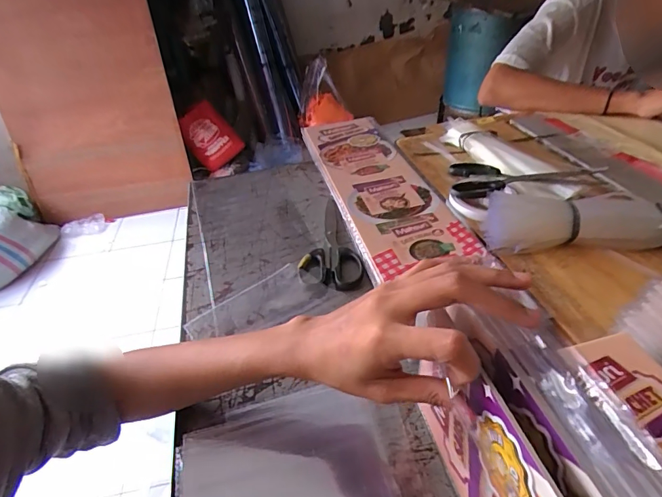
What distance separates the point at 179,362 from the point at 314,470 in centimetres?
13.1

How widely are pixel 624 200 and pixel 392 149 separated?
34.8 cm

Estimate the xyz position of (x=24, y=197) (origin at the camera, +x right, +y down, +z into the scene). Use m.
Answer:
(-1.578, -0.265, 2.175)

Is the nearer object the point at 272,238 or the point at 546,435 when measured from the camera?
the point at 546,435

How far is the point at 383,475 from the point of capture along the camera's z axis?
309mm

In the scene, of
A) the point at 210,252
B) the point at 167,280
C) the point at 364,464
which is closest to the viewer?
the point at 364,464

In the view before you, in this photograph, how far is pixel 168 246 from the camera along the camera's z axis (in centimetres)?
206.5

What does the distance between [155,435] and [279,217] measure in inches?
40.46

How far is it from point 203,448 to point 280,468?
63mm

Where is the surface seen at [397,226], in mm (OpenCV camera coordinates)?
(84, -28, 534)

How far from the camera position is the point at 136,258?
206.6 cm

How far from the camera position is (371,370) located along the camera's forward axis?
24.2cm

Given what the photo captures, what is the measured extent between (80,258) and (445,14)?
7.483 feet

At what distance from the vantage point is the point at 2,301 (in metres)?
1.843

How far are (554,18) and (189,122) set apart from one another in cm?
203.5

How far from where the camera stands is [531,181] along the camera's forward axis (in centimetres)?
56.0

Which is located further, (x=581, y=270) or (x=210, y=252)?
(x=210, y=252)

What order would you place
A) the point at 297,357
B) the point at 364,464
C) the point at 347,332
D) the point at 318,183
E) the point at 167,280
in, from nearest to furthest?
the point at 347,332 < the point at 297,357 < the point at 364,464 < the point at 318,183 < the point at 167,280

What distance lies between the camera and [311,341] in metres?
0.278

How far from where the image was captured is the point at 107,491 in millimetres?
1156

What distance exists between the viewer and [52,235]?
2.125 meters

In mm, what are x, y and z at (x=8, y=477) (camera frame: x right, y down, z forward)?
(-197, 140, 258)

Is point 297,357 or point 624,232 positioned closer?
point 297,357
